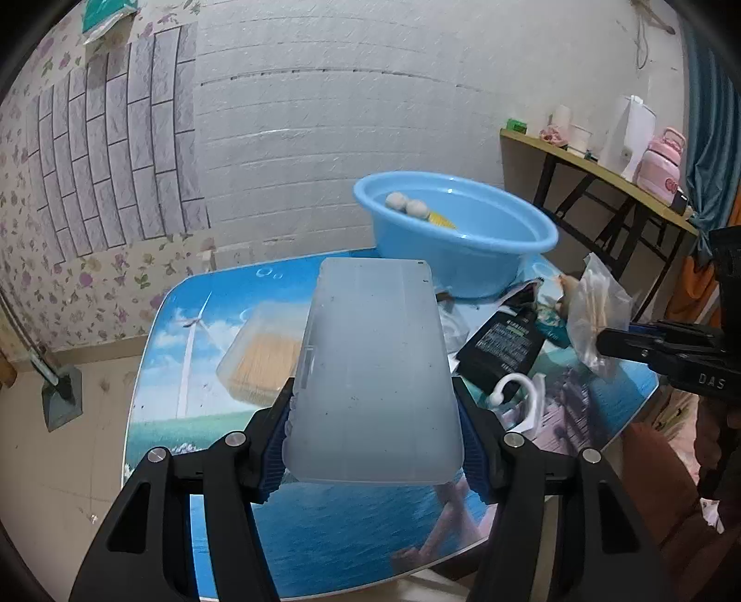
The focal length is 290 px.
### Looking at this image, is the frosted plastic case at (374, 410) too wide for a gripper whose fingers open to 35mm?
Yes

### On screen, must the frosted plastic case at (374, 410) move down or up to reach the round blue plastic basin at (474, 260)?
Up

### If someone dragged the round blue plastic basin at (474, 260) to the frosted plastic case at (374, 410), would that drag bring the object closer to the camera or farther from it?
Closer

